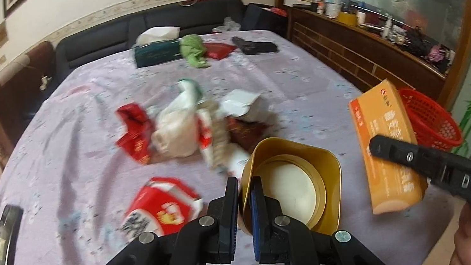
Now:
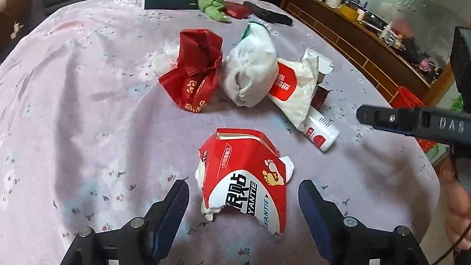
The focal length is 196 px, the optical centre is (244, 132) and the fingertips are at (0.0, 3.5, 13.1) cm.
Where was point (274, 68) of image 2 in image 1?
[186, 123]
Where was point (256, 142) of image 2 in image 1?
[159, 190]
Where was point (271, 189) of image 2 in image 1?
[163, 226]
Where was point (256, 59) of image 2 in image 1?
[171, 119]
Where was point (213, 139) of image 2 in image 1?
[144, 186]
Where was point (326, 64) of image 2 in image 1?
[239, 105]
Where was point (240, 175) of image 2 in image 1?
[137, 213]
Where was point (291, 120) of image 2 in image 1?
[212, 165]
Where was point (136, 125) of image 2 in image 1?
[104, 176]
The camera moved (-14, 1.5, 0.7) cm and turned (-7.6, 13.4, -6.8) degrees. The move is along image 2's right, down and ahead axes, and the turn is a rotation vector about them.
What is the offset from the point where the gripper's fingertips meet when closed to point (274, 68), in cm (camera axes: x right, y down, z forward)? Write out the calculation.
In image 1: (186, 123)
Lens distortion: small
Without the rotation = (186, 123) rotated by (7.6, -13.4, 6.8) degrees = (133, 84)
Shift in x = 133 − 274 = -141 px
Pixels from centre = 133 − 244 = -111 px
Depth = (focal length × move right − pixels from centre × move ahead) ÷ shift = (196 × (-14) − (-111) × 0.7) ÷ (-141) = (-2744 − (-77.7)) ÷ (-141) = -2666.3 ÷ (-141) = 18.9 cm
Right of the camera ≈ 3.0 cm
Down from the camera ≈ -6.5 cm
From the fingertips = (right, down, depth) − fingertips = (3.0, -6.5, 18.9) − (0.0, 3.5, 13.1) = (3.0, -10.0, 5.8) cm
If I closed now, would that point be between the fingertips? no
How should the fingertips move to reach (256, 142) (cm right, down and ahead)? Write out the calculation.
In image 1: (159, 190)
Lens distortion: too large to triangulate
Depth ≈ 15.2 cm
Right of the camera = (x − centre x) × depth ÷ focal length = (256 − 244) × 15.2 ÷ 196 = 0.9 cm
Down from the camera = (y − centre y) × depth ÷ focal length = (142 − 132) × 15.2 ÷ 196 = 0.8 cm
From the fingertips = (right, down, depth) − fingertips = (0.9, 0.8, 15.2) − (0.0, 3.5, 13.1) = (0.9, -2.7, 2.1) cm
If I closed now, would that point be between the fingertips? no
